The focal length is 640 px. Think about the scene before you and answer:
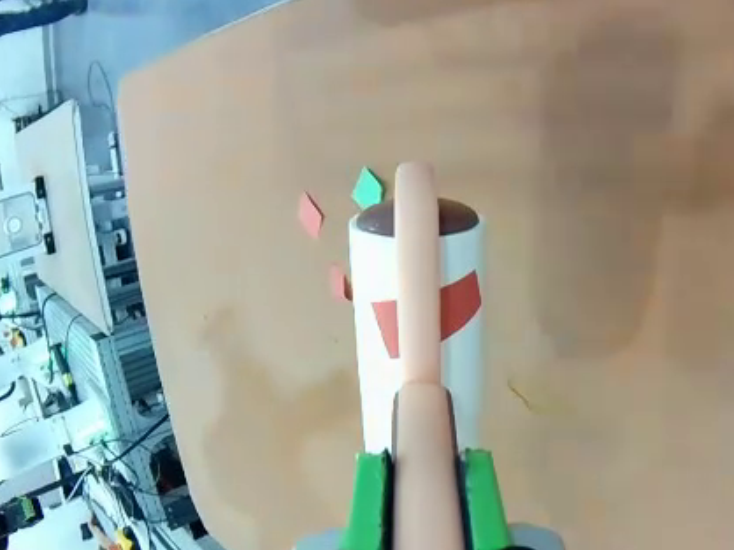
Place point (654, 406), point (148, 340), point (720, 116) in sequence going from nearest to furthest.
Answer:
1. point (720, 116)
2. point (654, 406)
3. point (148, 340)

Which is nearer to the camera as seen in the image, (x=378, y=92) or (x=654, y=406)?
(x=654, y=406)

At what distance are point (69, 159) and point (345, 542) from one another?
66.47 inches

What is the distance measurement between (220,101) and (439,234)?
36.0cm

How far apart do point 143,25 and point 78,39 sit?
125.0 cm

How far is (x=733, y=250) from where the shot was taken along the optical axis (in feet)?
0.691

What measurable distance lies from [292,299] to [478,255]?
0.290m

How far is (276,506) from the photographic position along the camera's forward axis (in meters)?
0.587

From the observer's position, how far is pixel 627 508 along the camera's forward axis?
271 millimetres

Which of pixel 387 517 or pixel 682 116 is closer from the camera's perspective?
pixel 387 517

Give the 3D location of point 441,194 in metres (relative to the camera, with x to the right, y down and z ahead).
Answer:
(0.038, -0.042, 0.324)

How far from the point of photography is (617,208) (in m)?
0.248

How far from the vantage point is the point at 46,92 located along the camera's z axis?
14.807 feet

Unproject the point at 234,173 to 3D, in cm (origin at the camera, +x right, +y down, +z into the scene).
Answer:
(-10.5, -8.1, 49.2)

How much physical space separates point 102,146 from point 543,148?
384.3 cm

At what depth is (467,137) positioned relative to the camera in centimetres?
30.2

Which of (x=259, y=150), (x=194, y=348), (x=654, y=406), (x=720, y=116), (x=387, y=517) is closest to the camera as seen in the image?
(x=387, y=517)

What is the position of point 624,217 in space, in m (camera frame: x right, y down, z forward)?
(0.105, -0.025, 0.246)

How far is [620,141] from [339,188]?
0.191m

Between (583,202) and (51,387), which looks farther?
(51,387)

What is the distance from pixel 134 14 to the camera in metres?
2.889

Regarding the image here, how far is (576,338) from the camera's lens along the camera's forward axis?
27.8cm

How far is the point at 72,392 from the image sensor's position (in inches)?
79.42
